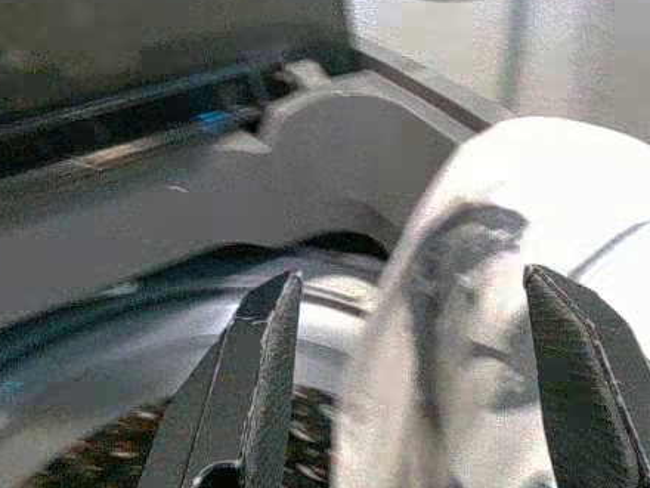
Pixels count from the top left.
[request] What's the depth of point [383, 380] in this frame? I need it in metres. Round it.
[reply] 0.32 metres
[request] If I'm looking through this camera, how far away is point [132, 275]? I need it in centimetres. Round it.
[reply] 33 centimetres
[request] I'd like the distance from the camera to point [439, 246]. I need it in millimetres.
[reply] 268 millimetres
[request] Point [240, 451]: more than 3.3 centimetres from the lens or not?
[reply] yes
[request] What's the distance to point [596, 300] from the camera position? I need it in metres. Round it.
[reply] 0.09 metres
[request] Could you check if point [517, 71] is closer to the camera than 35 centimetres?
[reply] no
